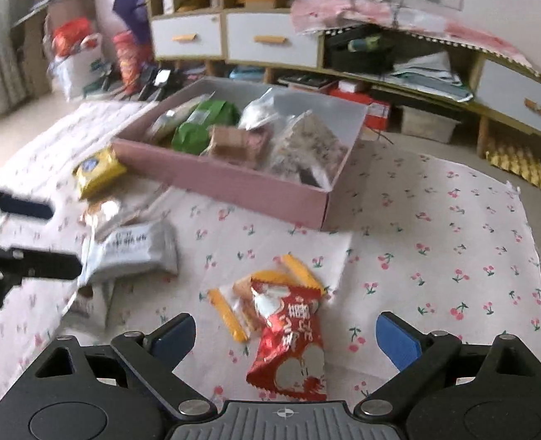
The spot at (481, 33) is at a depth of 707 millimetres.
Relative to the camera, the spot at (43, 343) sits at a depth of 184 millimetres.
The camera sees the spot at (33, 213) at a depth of 196 millimetres.
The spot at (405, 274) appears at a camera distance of 234 millimetres.
